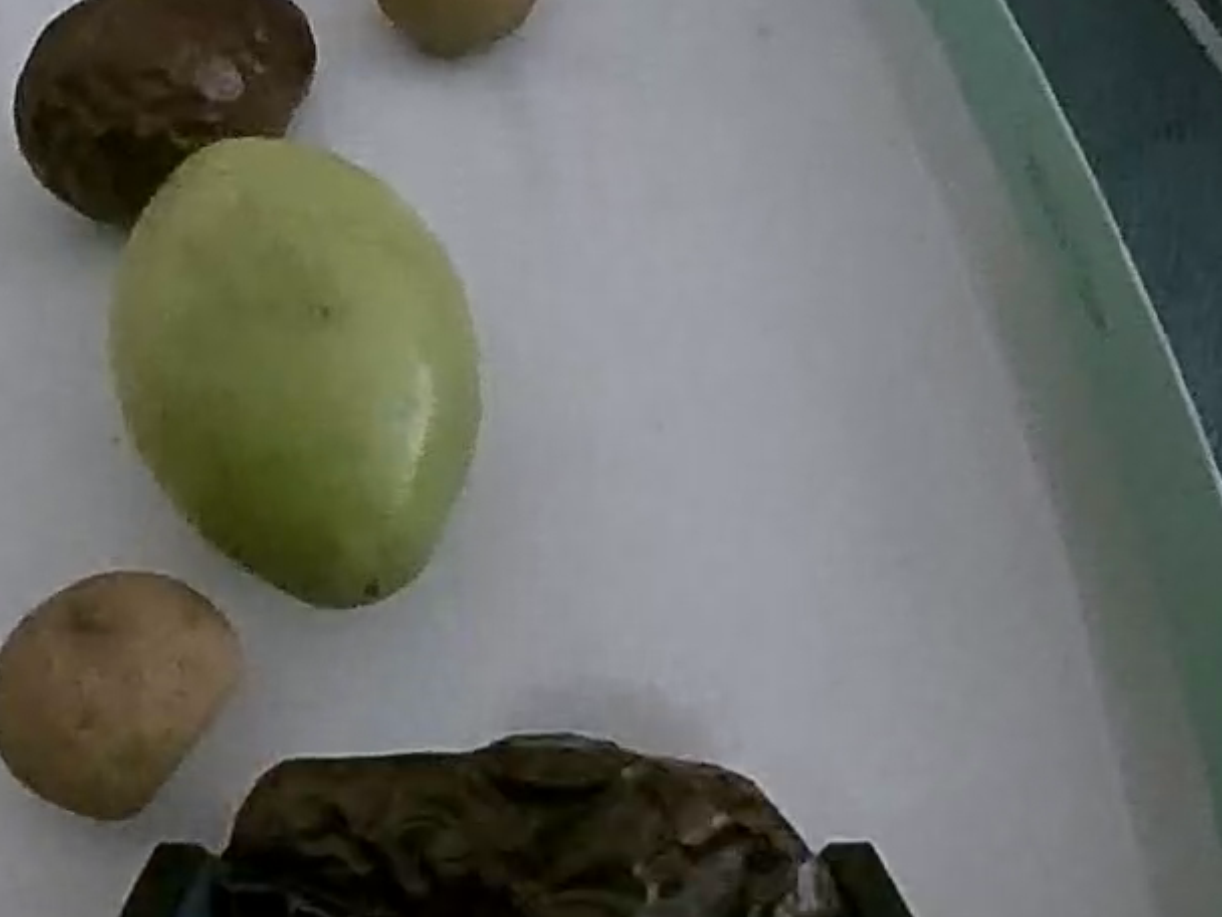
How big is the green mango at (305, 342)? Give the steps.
True size ≈ 4.1 cm
Edges: (207, 540), (384, 186)
Size in the image = √((384 − 207)² + (540 − 186)²) = 396 px
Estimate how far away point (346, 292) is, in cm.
11.7
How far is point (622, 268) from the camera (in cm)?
15.8
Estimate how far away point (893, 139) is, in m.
0.167
